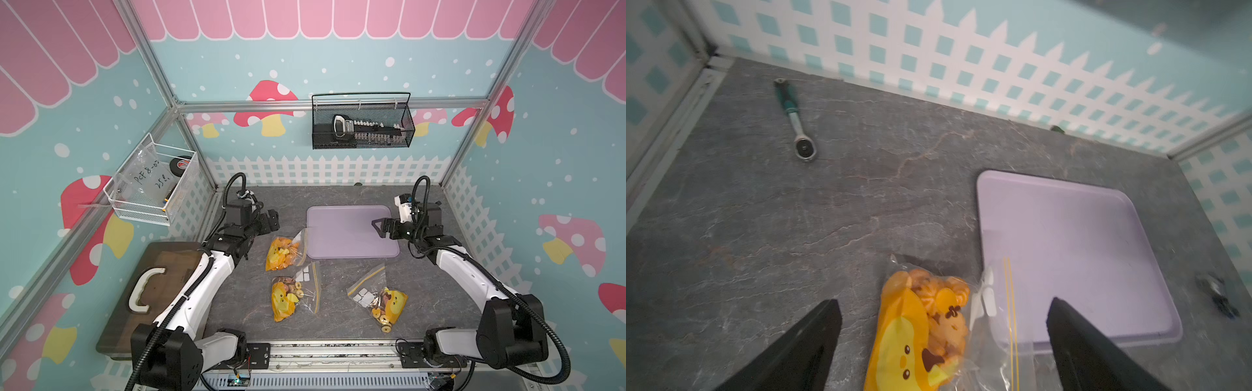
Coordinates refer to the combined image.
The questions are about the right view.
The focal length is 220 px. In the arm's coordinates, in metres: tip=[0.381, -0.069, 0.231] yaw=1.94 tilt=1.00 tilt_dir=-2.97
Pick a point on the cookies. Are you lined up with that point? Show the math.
Cookies: pixel (943, 294)
Where the gripper would land if lowered straight down: (894, 316)
Error right in the picture ≈ 0.058 m
Error up in the picture ≈ 0.024 m
Picture right, in the arm's axes = (cos(yaw), sin(yaw)) = (cos(1.94), sin(1.94)) = (-0.361, 0.933)
Picture up, in the arm's axes = (-sin(yaw), cos(yaw)) = (-0.933, -0.361)
Move = error right × picture right + error up × picture up = 0.058 × (-0.361, 0.933) + 0.024 × (-0.933, -0.361) = (-0.043, 0.045) m
Target = tip + move = (0.381, -0.069) + (-0.043, 0.045) = (0.338, -0.024) m
Length of the move = √((-0.043)² + 0.045²) = 0.062 m
Lined up (within 0.02 m)? 0.062 ≥ 0.02, so no
